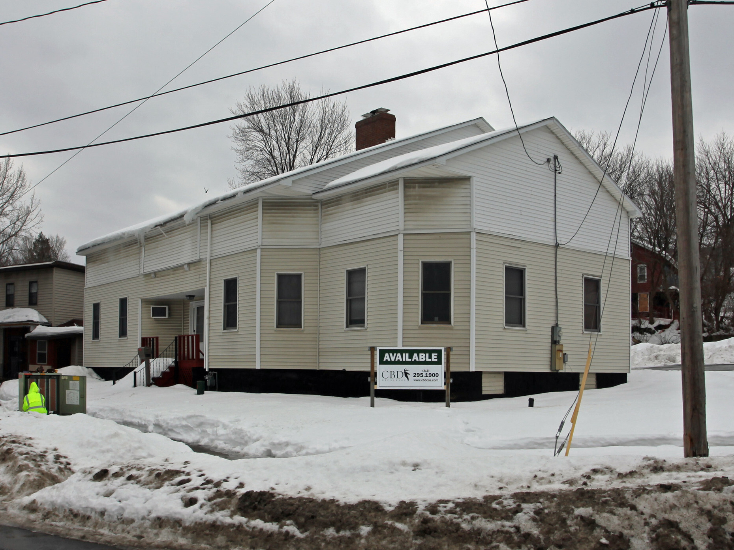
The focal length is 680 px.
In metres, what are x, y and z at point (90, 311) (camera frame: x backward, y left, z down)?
(-27.92, 11.23, 1.50)

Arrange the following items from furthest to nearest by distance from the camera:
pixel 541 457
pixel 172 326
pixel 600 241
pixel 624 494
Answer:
pixel 172 326 > pixel 600 241 > pixel 541 457 > pixel 624 494

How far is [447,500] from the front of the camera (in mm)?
6442

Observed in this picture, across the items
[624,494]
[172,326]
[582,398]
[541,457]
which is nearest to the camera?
[624,494]

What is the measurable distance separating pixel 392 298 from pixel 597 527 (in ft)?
35.1

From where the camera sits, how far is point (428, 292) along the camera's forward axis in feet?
52.2

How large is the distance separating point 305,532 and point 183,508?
1.45 meters

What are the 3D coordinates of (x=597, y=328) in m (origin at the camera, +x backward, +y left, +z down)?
(-18.52, -6.30, 1.45)

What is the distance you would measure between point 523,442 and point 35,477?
22.1 feet

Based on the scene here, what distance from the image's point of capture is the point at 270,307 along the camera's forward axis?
58.7 ft

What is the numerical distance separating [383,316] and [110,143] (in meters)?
7.38

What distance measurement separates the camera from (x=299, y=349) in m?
17.7

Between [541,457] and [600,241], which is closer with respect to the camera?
[541,457]

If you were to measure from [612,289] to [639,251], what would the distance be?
111 feet

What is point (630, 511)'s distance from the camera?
5684 millimetres

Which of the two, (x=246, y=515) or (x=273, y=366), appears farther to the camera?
(x=273, y=366)

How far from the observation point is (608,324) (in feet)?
61.9

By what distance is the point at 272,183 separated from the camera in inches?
672

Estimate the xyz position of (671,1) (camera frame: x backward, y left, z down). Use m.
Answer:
(-8.51, -3.84, -3.45)

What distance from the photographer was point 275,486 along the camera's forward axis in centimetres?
718

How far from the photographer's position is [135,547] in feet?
20.8

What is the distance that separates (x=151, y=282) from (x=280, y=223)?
7.52 meters

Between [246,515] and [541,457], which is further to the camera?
[541,457]
